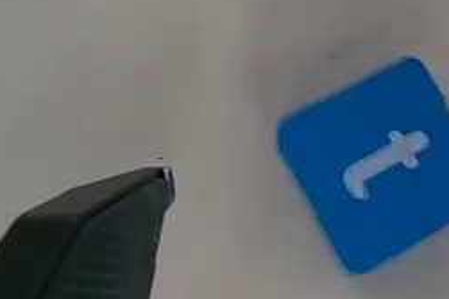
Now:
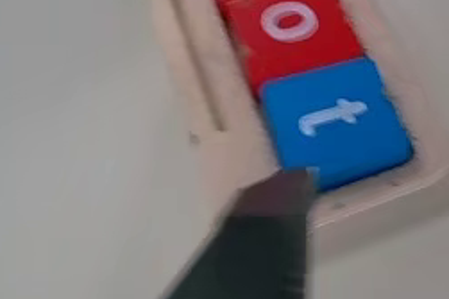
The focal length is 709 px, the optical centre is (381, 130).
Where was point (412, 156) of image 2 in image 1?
moved
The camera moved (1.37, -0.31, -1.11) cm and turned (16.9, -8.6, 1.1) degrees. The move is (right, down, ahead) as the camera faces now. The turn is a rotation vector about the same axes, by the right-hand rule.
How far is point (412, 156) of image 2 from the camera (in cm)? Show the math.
In image 1: it moved, so can't triangulate
Estimated depth ≈ 17.3 cm
